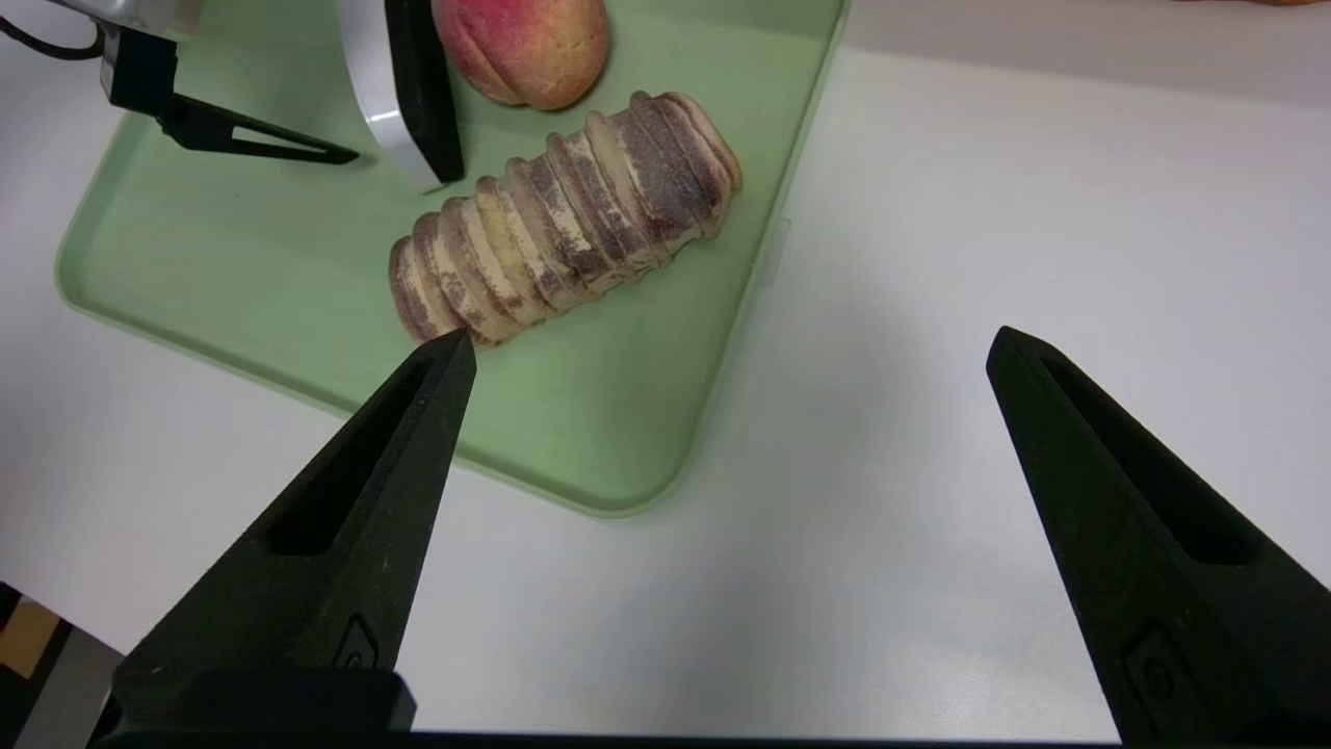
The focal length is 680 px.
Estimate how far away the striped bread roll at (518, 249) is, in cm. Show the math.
Real size ≈ 14.8 cm
Opposite edges: (399, 315), (722, 138)
Size in the image = √((722 − 399)² + (315 − 138)²) = 368 px
Depth = focal length × real size ÷ size in the image = 680 × 14.8 ÷ 368 = 27.3 cm
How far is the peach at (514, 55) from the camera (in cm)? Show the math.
Real size ≈ 6.7 cm
Opposite edges: (448, 55), (606, 55)
Size in the image = 606 − 448 = 158 px
Depth = focal length × real size ÷ size in the image = 680 × 6.7 ÷ 158 = 28.8 cm
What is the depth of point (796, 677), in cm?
24.2
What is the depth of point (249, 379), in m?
0.329
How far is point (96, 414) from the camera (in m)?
0.353
